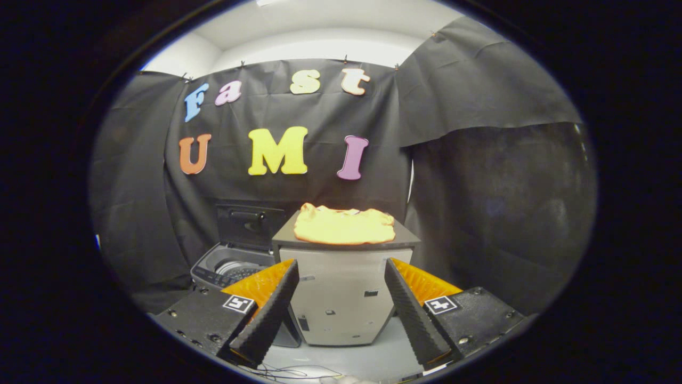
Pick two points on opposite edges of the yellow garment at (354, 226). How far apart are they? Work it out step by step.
Actual span ≈ 26.8 cm
Edge pixels: (295, 221), (393, 230)
Apparent span = √((393 − 295)² + (230 − 221)²) = 98 px
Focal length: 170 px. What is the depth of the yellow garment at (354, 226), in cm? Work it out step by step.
Depth = focal length × actual span / apparent span = 170 × 26.8 / 98 = 46.5 cm
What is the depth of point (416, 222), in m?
0.969
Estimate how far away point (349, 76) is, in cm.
88.2
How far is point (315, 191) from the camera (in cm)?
100.0
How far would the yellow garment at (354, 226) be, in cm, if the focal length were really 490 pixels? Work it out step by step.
Depth = focal length × actual span / apparent span = 490 × 26.8 / 98 = 134.0 cm
